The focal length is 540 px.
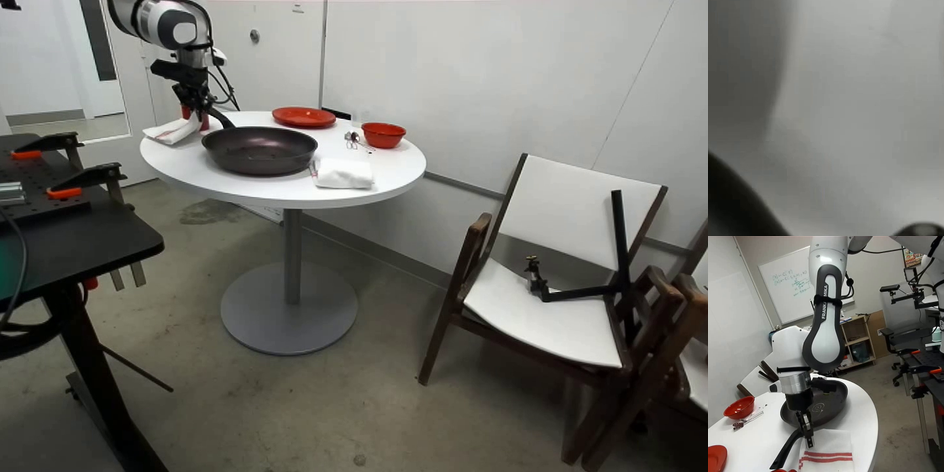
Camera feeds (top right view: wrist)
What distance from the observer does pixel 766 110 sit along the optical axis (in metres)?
0.217

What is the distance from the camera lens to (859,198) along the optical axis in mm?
235

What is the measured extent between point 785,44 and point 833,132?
0.135 ft

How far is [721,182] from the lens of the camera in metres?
0.171

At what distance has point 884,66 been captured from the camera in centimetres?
20.5

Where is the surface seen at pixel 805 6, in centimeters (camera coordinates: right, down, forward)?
(-0.7, -4.0, 19.7)

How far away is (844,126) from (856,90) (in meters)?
0.017

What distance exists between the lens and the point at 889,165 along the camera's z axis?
0.227 m

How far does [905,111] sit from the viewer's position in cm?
21.5

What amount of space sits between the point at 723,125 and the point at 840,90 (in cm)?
4.8

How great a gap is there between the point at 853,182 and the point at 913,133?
0.034 meters

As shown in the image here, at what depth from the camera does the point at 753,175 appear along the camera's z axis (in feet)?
0.757

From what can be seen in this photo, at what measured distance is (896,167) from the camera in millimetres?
227

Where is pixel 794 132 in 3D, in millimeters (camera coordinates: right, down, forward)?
(-12, 6, 221)

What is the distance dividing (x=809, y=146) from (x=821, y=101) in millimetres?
21

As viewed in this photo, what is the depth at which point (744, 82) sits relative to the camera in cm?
21.1

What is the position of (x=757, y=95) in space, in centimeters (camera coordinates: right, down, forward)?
(-2.5, -0.9, 21.4)
